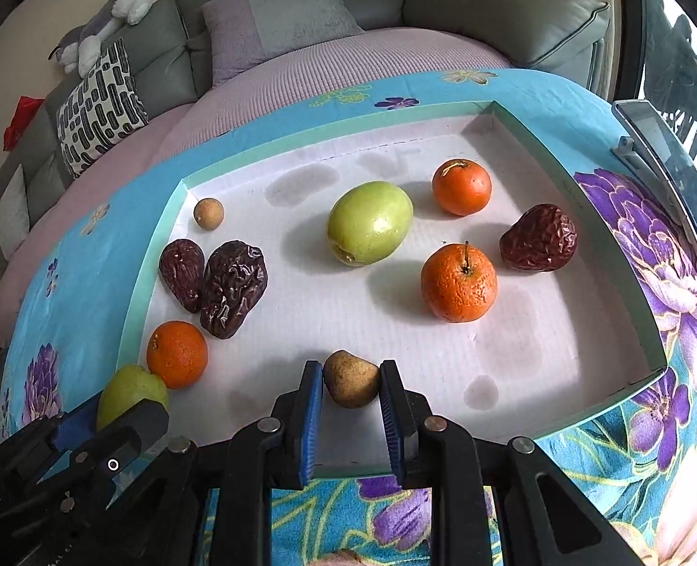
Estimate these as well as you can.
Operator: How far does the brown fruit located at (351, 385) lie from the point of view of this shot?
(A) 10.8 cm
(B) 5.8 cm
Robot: A
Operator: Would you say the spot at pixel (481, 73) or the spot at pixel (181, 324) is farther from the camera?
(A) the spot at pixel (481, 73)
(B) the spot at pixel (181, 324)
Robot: A
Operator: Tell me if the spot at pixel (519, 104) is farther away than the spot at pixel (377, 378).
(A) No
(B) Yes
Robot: B
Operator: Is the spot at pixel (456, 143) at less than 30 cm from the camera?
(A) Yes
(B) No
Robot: A
